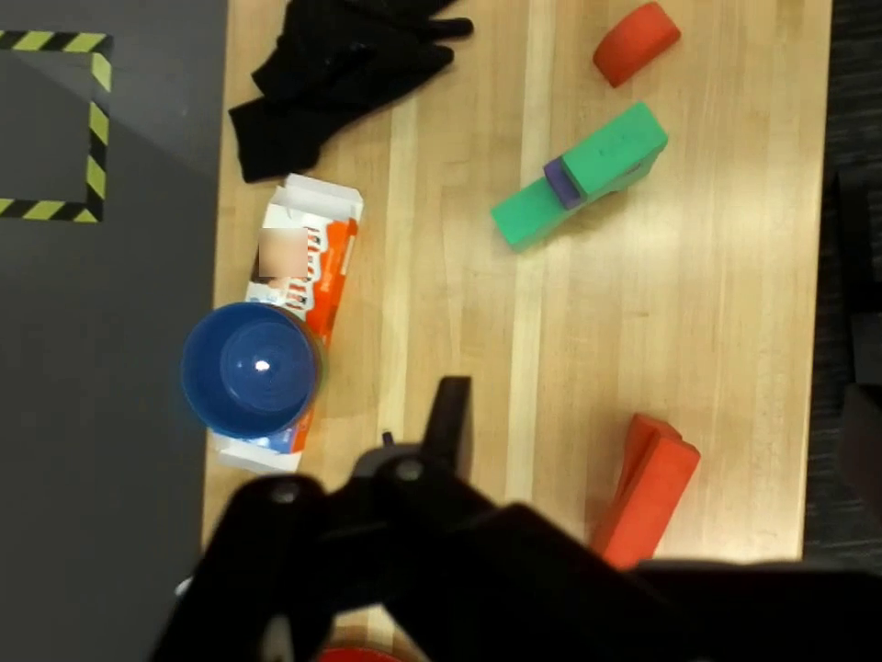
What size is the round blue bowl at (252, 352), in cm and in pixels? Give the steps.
Physical span: about 12.0 cm
Edge pixels: (250, 302), (250, 438)
Apparent span = 438 - 302 = 136 px
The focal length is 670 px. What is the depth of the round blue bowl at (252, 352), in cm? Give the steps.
Depth = focal length * physical span / apparent span = 670 * 12.0 / 136 = 59.1 cm
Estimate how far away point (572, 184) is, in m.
0.53
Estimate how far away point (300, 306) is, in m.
0.65
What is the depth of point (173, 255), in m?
1.78
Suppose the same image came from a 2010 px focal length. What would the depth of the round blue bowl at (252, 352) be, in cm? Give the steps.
Depth = focal length * physical span / apparent span = 2010 * 12.0 / 136 = 177.4 cm
